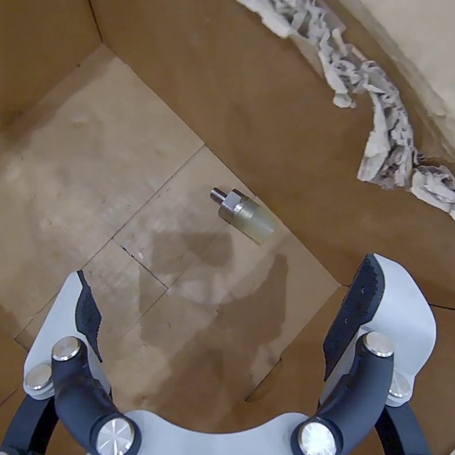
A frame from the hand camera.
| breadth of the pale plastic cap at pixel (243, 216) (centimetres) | 3 |
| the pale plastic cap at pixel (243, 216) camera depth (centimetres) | 21 |
